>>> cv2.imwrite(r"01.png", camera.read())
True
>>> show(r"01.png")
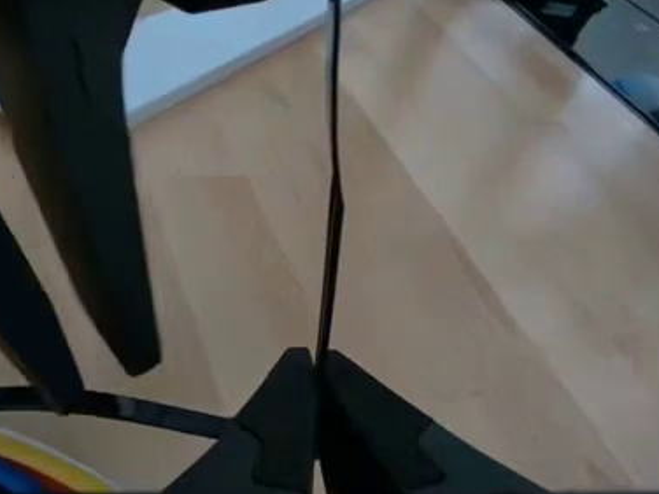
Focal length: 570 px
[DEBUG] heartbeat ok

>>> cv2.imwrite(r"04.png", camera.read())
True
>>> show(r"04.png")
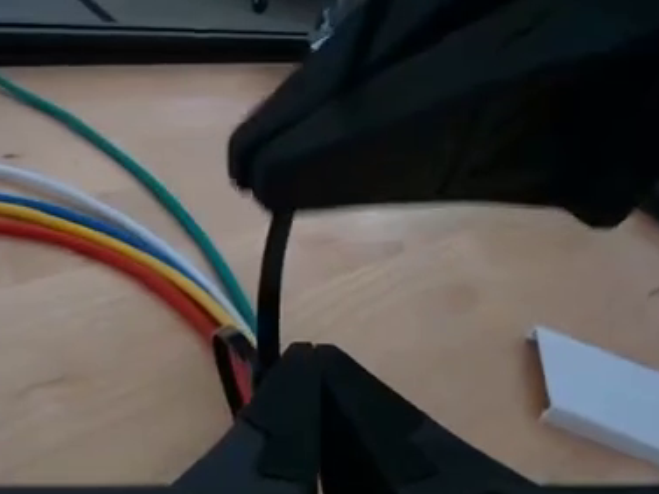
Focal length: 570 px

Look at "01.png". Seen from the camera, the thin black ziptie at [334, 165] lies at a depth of 267 millimeters.
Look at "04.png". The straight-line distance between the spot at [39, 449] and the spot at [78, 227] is 97 millimeters.
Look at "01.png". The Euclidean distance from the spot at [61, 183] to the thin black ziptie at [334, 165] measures 189 millimeters.
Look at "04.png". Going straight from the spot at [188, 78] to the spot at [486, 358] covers 257 millimeters.
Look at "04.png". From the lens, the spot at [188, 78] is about 372 millimeters away.
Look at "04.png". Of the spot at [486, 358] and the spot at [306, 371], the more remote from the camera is the spot at [486, 358].
